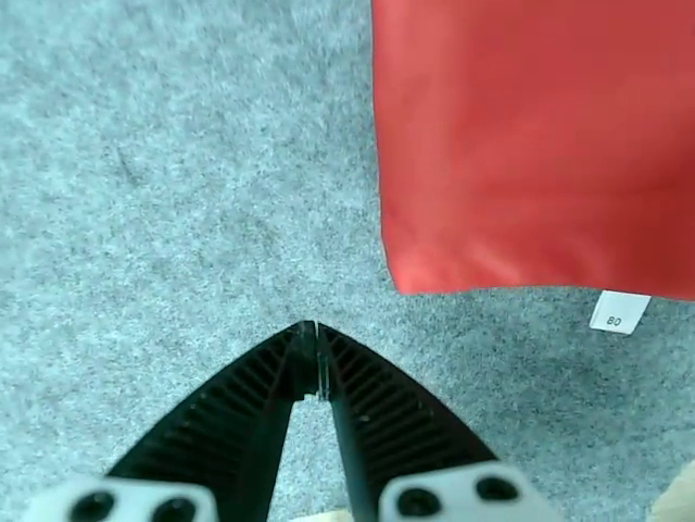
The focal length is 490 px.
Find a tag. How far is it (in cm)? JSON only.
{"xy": [619, 312], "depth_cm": 19.1}
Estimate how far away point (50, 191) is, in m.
0.188
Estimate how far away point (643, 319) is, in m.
0.191
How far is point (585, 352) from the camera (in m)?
0.196
